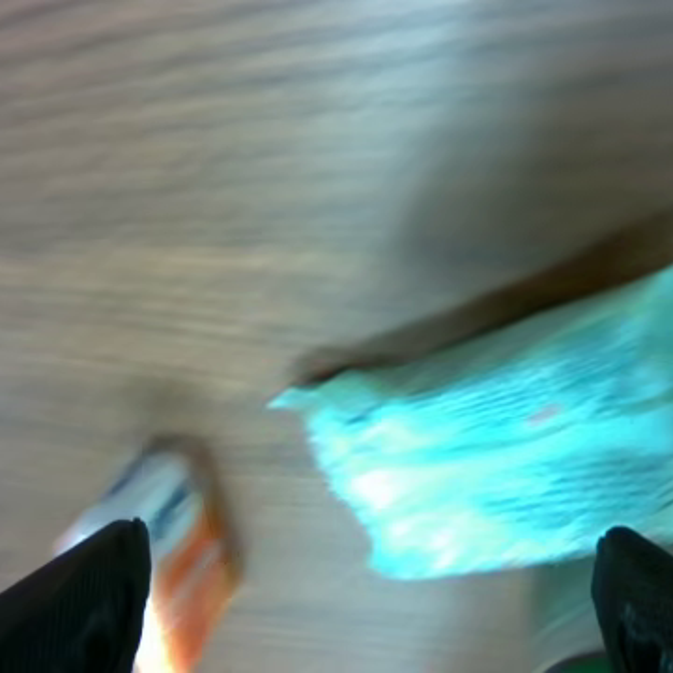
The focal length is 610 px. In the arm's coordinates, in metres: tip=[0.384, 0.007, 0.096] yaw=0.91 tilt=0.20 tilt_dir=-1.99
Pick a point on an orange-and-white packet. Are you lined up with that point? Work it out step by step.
Orange-and-white packet: pixel (163, 488)
Going straight down, the gripper lands at: (443, 296)
Error right in the image ≈ -0.099 m
Error up in the image ≈ -0.081 m
Image right, in the arm's axes = (cos(yaw), sin(yaw)) = (cos(0.91), sin(0.91)) = (0.614, 0.790)
Image up, in the arm's axes = (-sin(yaw), cos(yaw)) = (-0.790, 0.614)
Move = error right × image right + error up × image up = -0.099 × (0.614, 0.790) + (-0.081) × (-0.790, 0.614) = (0.003, -0.128) m
Goal = tip + move = (0.384, 0.007) + (0.003, -0.128) = (0.387, -0.121) m
Length of the move = √(0.003² + (-0.128)²) = 0.128 m
Lined up (within 0.02 m)? 0.128 ≥ 0.02, so no
